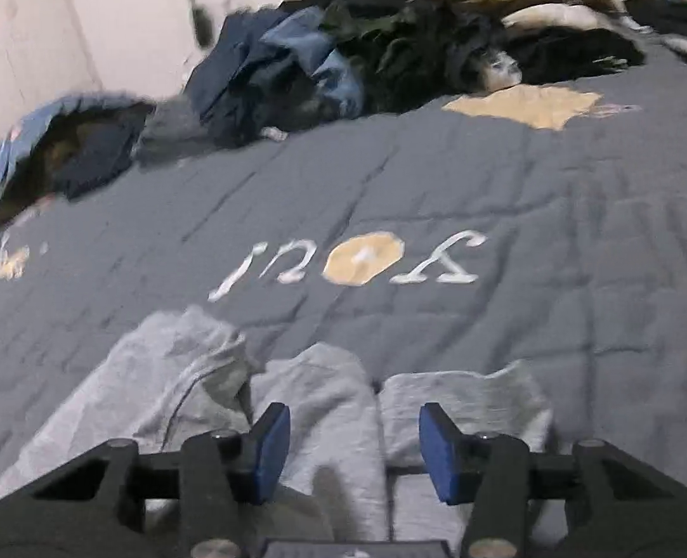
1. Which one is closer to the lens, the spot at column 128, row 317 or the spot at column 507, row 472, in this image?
The spot at column 507, row 472 is in front.
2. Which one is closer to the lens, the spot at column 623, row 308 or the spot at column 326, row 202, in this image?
The spot at column 623, row 308 is in front.
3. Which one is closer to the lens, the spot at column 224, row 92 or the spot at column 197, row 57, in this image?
The spot at column 224, row 92 is in front.
